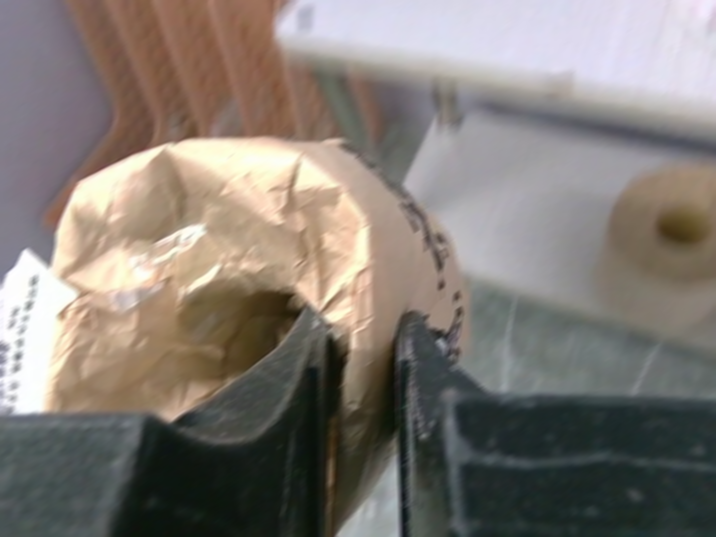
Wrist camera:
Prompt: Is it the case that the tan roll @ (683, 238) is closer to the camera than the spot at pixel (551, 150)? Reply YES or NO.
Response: YES

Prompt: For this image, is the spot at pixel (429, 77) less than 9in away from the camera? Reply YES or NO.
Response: NO

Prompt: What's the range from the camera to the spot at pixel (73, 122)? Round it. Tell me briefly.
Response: Looks like 29in.

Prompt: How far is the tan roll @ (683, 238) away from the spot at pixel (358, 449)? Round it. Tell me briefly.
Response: roughly 15in

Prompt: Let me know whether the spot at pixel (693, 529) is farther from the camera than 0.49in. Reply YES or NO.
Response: YES

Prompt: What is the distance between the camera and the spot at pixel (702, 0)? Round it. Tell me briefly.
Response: Around 10in.

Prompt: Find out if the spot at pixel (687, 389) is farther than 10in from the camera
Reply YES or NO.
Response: YES

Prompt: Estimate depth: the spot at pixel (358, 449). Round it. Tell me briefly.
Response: About 5in.

